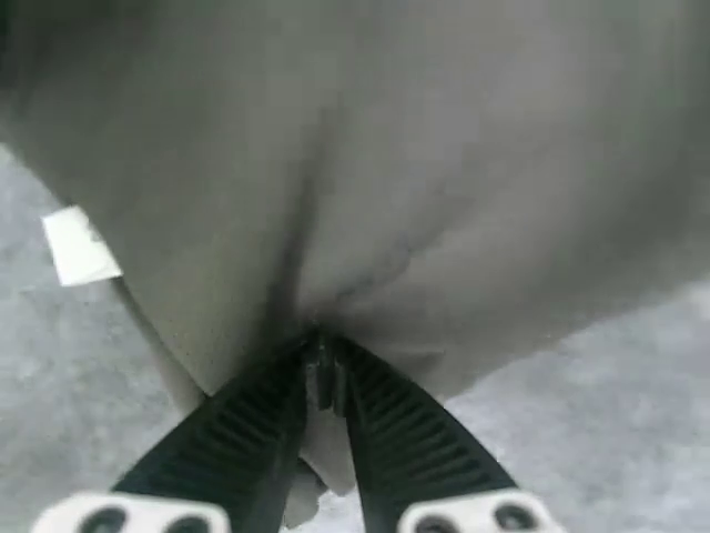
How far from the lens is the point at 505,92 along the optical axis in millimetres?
111

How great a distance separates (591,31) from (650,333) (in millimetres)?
85

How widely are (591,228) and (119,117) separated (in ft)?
0.372

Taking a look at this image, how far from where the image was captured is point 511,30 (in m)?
0.106

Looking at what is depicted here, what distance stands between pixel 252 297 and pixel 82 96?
0.058 m

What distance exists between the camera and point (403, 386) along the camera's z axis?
109 mm

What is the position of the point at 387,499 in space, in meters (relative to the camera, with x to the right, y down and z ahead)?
(0.004, 0.038, 0.082)

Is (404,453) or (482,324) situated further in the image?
(482,324)

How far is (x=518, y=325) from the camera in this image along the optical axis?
0.134 metres

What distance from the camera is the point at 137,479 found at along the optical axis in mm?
80

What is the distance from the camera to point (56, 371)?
147 millimetres

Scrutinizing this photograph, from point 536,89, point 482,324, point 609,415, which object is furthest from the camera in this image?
point 609,415

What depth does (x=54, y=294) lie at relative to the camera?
0.452 ft

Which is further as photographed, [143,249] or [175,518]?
[143,249]

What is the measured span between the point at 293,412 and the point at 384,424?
0.020 meters

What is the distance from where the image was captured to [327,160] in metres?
0.115

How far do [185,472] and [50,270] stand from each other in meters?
0.082

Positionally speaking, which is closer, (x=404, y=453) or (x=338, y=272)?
(x=404, y=453)

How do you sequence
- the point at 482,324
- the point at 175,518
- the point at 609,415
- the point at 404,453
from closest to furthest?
the point at 175,518 → the point at 404,453 → the point at 482,324 → the point at 609,415

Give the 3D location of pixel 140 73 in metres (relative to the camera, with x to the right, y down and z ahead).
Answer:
(-0.048, -0.041, 0.106)

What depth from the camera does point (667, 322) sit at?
14.2 cm

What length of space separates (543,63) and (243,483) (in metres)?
0.102

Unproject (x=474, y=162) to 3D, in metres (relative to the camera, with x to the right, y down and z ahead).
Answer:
(0.025, -0.024, 0.117)
